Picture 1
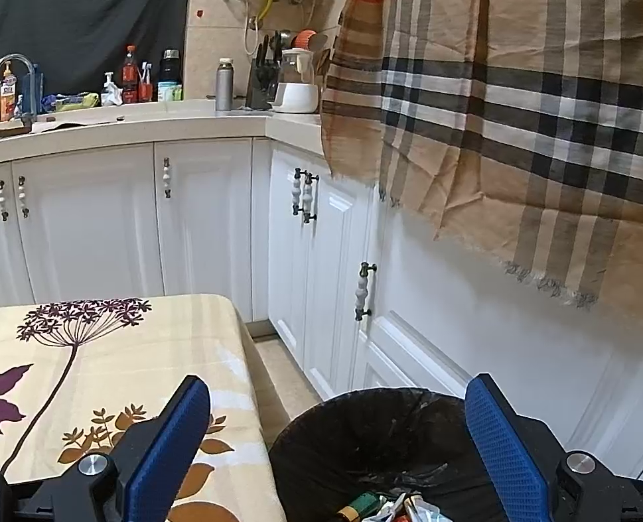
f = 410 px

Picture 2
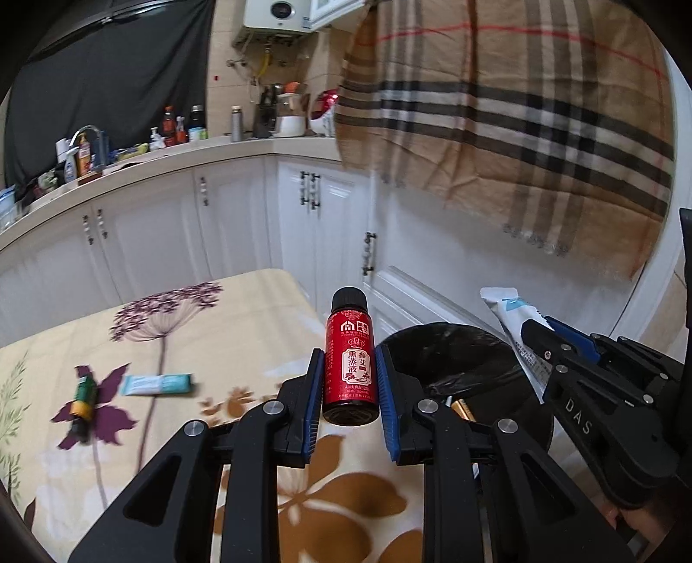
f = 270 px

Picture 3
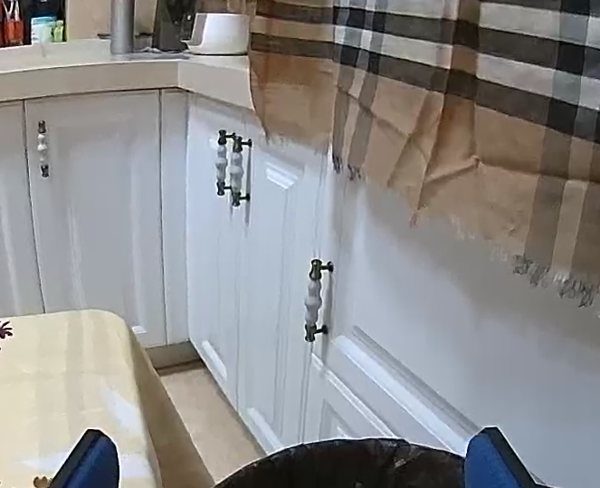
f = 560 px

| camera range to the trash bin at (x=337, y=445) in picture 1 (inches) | 16.9 |
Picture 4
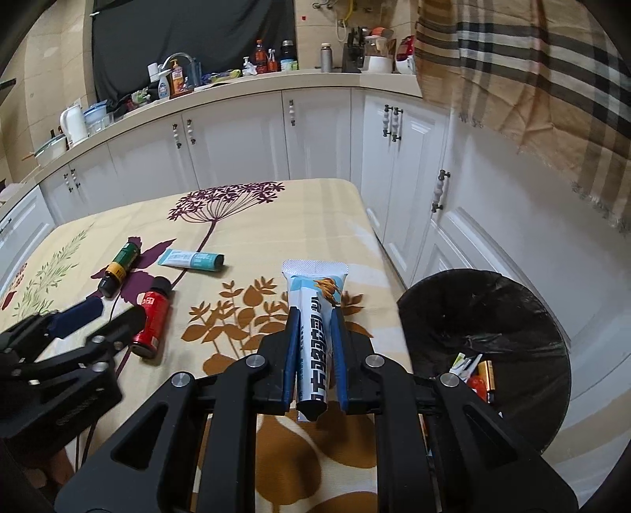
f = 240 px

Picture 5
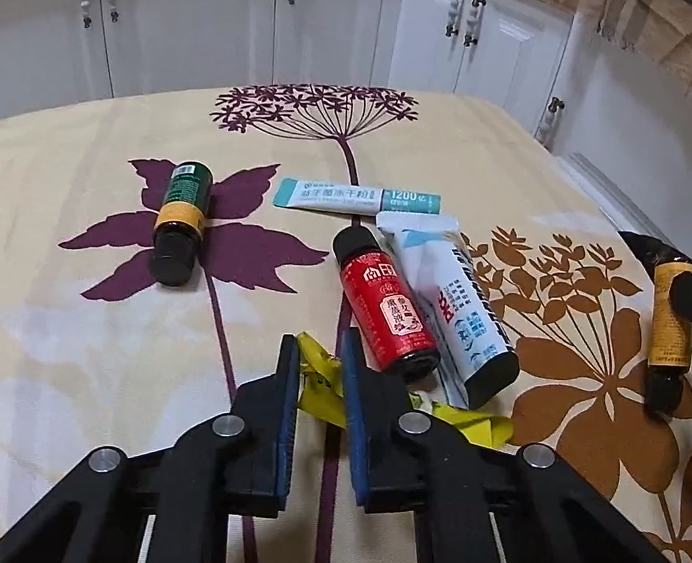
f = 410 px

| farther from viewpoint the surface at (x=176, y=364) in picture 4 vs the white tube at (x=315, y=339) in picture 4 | surface at (x=176, y=364) in picture 4 |
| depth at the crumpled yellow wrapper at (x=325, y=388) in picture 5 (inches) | 5.2 |
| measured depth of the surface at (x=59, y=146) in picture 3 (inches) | 42.0 |
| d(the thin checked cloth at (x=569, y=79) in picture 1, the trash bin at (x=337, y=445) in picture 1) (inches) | 17.5 |
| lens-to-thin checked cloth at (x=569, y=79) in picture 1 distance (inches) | 11.3 |
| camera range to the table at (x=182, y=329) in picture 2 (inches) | 9.9 |
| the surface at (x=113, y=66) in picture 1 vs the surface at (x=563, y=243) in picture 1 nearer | surface at (x=563, y=243) in picture 1 |
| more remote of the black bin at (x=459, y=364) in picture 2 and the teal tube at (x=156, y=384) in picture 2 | black bin |
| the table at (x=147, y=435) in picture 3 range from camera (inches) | 12.5 |
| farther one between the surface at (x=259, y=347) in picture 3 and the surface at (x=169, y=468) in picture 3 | surface at (x=259, y=347) in picture 3 |
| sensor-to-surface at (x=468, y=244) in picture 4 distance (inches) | 18.8 |
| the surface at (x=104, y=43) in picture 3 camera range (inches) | 59.3 |
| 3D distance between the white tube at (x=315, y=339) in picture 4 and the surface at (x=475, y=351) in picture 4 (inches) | 12.7 |
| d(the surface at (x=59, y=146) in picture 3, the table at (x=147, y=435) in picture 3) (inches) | 35.8 |
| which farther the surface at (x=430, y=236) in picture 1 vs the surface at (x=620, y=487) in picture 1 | surface at (x=430, y=236) in picture 1 |
